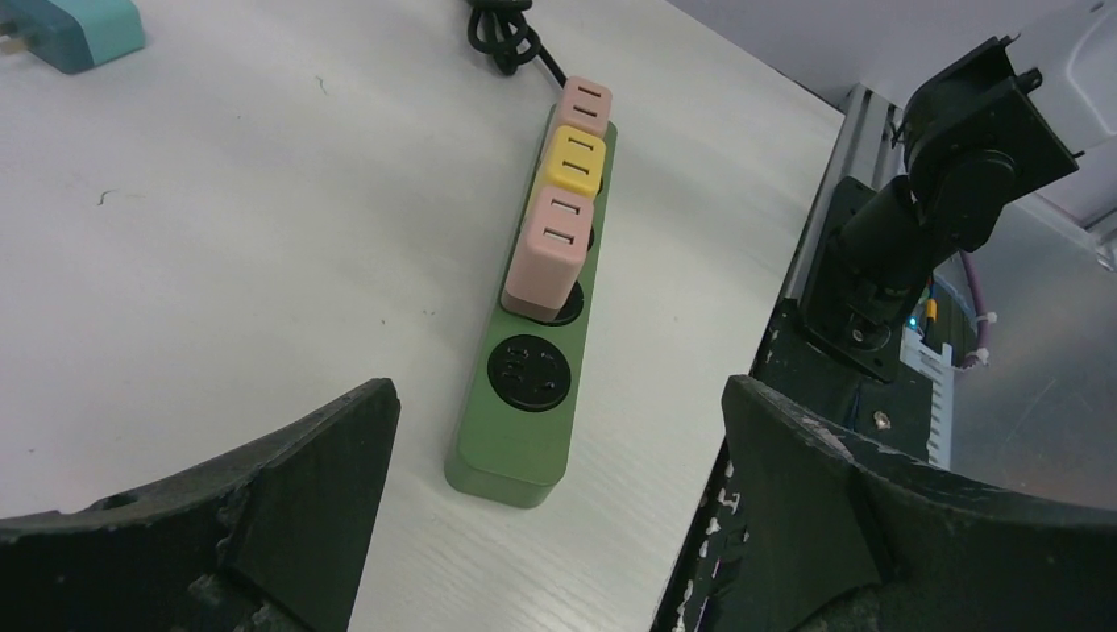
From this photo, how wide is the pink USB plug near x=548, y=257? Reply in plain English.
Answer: The pink USB plug near x=548, y=257 is approximately 2.8 cm in width.
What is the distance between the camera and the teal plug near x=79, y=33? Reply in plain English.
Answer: From where the picture was taken, the teal plug near x=79, y=33 is about 27.7 cm away.
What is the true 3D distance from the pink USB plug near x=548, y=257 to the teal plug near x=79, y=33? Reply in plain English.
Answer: A string stretched from the pink USB plug near x=548, y=257 to the teal plug near x=79, y=33 would measure 26.4 cm.
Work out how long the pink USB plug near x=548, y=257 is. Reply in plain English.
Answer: The longest measurement of the pink USB plug near x=548, y=257 is around 5.7 cm.
